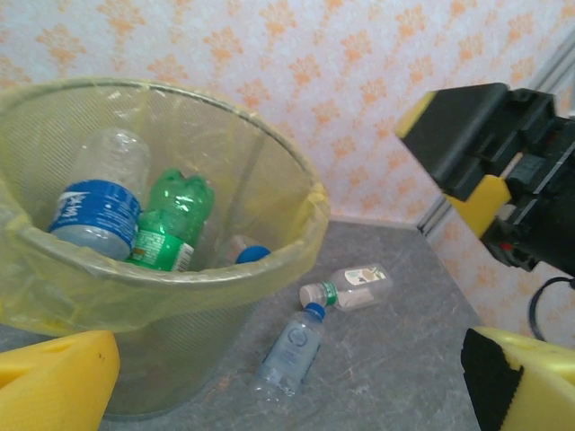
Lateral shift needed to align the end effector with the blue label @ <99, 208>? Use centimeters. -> 14.5 cm to the left
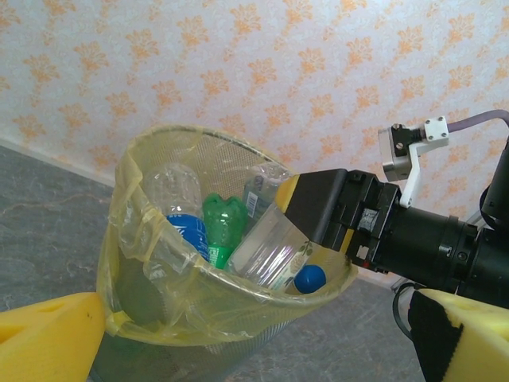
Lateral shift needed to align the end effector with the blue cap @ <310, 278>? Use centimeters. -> 5.8 cm to the right
